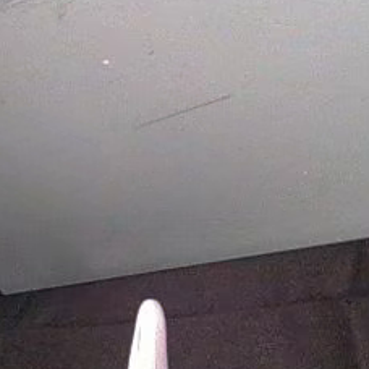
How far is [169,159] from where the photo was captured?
79.0 centimetres

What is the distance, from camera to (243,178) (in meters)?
0.786

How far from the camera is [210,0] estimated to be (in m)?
0.639

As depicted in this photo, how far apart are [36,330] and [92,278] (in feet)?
1.718

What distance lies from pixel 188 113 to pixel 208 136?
0.038 meters

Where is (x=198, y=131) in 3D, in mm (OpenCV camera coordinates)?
(14, -61, 752)

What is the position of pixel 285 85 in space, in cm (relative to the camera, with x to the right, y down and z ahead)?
(10.4, -10.4, 68.8)

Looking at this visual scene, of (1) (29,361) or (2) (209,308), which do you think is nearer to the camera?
(2) (209,308)

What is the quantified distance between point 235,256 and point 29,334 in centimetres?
45.6

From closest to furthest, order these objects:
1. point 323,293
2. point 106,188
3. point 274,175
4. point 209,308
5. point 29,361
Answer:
point 323,293, point 209,308, point 29,361, point 274,175, point 106,188

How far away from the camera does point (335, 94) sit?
2.246 feet

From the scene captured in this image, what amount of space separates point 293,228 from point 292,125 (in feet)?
0.538

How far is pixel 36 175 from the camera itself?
0.856 meters

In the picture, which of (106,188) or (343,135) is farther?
(106,188)

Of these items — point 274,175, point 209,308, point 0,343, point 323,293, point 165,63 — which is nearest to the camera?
point 323,293

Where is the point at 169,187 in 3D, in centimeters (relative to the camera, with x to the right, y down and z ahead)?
(-2.1, 0.3, 82.0)

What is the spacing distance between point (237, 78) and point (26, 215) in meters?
0.399

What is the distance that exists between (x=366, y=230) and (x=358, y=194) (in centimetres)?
5.8

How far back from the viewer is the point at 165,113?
0.742 meters

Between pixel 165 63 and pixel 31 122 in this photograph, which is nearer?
pixel 165 63

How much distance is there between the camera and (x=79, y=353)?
1.396 feet

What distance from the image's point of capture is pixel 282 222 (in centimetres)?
82.4

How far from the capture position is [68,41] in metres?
0.702
